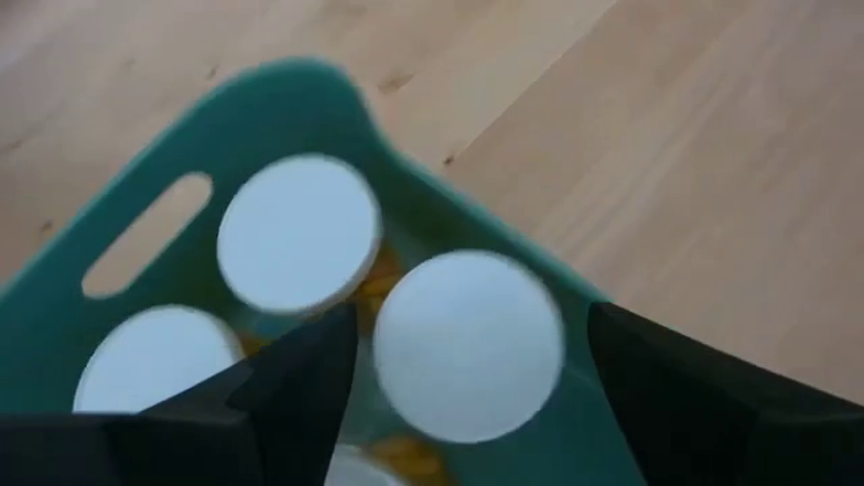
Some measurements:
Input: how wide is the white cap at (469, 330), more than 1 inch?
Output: yes
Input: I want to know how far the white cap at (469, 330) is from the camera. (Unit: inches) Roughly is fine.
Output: 4
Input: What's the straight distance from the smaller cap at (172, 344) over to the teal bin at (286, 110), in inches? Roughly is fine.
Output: 3
